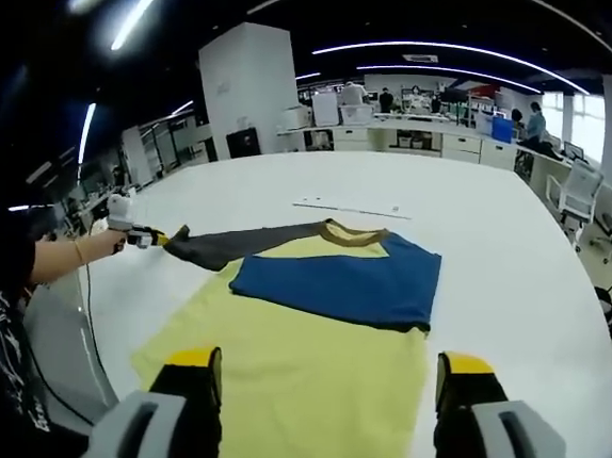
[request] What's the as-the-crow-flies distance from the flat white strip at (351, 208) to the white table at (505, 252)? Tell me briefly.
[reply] It comes to 35.1cm.
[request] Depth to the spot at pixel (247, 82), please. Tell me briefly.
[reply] 244.9cm or so.
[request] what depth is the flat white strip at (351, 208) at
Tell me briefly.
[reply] Somewhere near 51.1cm.
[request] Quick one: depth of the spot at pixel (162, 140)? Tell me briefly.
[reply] Maybe 466.9cm.
